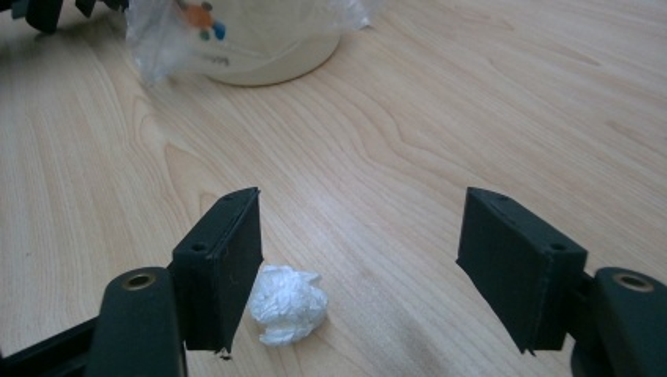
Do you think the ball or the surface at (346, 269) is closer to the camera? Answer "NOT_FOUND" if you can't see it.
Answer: The ball.
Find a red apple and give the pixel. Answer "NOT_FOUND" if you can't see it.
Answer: NOT_FOUND
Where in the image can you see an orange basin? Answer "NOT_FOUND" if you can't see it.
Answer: NOT_FOUND
